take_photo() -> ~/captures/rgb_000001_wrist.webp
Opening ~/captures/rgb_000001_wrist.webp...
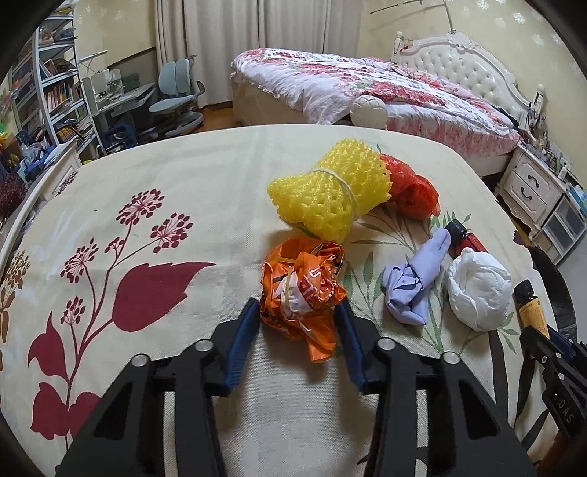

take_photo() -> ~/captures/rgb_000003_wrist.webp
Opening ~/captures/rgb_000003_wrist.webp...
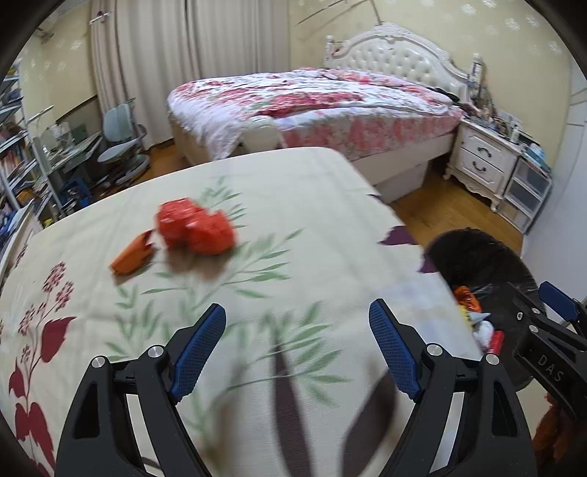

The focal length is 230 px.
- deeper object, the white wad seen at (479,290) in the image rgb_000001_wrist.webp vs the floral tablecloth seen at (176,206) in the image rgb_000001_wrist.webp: The floral tablecloth
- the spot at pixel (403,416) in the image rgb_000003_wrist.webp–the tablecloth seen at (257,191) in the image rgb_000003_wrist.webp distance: 26.3cm
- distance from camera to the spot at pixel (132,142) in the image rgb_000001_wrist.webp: 132.3cm
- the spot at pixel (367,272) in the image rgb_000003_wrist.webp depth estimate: 17.9cm
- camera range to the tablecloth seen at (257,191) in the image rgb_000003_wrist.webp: 26.2cm
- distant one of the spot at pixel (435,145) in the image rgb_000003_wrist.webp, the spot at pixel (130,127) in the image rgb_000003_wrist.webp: The spot at pixel (130,127) in the image rgb_000003_wrist.webp
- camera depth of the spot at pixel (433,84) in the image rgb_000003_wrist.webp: 138.2cm
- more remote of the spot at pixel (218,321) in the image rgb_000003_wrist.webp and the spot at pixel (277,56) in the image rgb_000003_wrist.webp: The spot at pixel (277,56) in the image rgb_000003_wrist.webp
